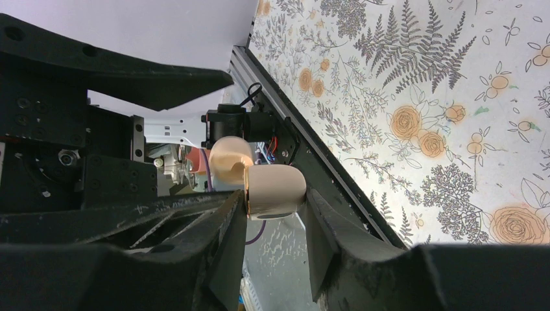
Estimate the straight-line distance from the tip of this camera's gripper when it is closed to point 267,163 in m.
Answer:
0.490

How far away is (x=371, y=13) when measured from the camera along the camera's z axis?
1.177 ft

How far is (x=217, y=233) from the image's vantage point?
0.085 meters

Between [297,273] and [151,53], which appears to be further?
[151,53]

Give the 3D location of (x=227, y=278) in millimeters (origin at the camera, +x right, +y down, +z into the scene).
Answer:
(-16, 39, 91)

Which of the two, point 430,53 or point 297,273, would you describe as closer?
point 430,53

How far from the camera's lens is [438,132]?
0.295m

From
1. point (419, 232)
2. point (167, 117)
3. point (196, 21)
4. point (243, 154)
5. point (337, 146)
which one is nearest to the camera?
point (243, 154)

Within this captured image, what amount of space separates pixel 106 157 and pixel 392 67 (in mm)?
315

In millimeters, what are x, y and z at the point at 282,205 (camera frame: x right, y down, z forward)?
(2, 22, 132)

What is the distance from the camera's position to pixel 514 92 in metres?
0.235

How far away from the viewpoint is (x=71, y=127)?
166 millimetres

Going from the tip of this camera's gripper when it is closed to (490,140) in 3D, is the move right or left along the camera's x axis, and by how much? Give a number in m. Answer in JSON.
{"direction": "right", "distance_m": 0.195}

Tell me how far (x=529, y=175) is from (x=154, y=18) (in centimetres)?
72.7

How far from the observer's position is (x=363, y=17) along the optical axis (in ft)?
1.215

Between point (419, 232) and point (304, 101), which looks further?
point (304, 101)

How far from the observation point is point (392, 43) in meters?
0.335

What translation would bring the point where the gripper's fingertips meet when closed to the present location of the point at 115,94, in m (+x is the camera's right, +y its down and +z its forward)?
(-0.106, -0.060, 0.033)

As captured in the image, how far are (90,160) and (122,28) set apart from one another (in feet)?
1.958

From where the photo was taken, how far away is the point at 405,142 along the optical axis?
0.330 metres

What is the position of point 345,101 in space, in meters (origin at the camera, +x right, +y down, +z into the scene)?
(0.099, -0.084, 0.411)

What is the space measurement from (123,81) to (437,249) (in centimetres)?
18.6

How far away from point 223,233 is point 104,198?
0.125m

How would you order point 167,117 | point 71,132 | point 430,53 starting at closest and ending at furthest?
point 71,132 → point 430,53 → point 167,117

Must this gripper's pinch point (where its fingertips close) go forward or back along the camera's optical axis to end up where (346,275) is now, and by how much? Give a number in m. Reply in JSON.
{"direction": "back", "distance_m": 0.088}

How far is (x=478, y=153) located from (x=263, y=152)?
44.9cm

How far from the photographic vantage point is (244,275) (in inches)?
32.08
